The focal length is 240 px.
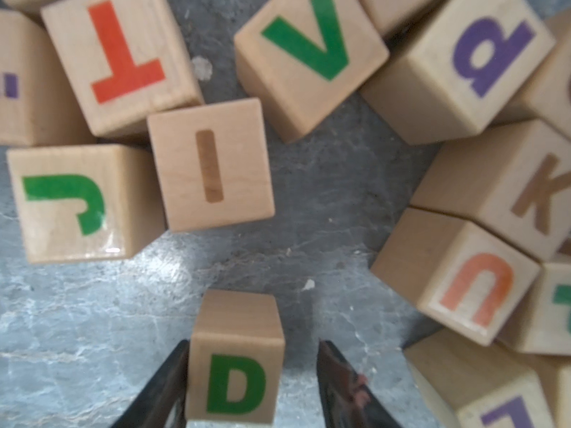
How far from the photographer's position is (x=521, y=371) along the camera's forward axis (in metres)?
0.092

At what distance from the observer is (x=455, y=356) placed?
0.345ft

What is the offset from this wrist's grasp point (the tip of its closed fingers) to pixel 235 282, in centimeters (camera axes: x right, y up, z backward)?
(-1.2, 2.4, -0.5)

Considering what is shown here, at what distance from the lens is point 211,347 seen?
72mm

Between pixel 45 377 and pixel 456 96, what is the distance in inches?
7.10

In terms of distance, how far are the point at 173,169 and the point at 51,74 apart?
0.041m

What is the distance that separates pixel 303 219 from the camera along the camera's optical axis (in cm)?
10.0

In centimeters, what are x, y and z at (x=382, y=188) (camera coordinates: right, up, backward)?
(3.9, 1.0, -10.3)

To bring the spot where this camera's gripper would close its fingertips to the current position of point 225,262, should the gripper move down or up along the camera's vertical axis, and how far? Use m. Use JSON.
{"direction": "up", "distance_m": 0.032}

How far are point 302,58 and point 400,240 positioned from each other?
72 mm

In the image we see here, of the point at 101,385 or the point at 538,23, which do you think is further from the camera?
the point at 101,385

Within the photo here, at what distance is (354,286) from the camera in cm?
10.8

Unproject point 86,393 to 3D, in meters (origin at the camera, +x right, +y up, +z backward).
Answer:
(-0.089, -0.075, -0.097)

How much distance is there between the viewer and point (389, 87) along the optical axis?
8.0cm

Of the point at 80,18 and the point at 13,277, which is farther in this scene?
the point at 13,277

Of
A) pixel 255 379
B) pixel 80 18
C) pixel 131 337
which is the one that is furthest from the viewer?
pixel 131 337

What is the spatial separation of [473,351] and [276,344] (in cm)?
8.3

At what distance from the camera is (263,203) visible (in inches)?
2.62

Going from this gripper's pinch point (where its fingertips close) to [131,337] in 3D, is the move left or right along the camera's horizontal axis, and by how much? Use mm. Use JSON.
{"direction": "left", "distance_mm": 57}

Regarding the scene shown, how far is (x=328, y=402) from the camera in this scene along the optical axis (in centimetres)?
8.7

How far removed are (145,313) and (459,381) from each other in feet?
0.411

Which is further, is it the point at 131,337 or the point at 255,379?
the point at 131,337

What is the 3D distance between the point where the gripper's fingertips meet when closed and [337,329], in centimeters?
3.7

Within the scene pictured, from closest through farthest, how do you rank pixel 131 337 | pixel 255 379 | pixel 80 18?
pixel 80 18 < pixel 255 379 < pixel 131 337

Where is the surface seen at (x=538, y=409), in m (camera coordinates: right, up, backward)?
(0.086, -0.063, -0.092)

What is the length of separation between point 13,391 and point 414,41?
7.66 inches

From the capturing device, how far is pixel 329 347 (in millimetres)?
89
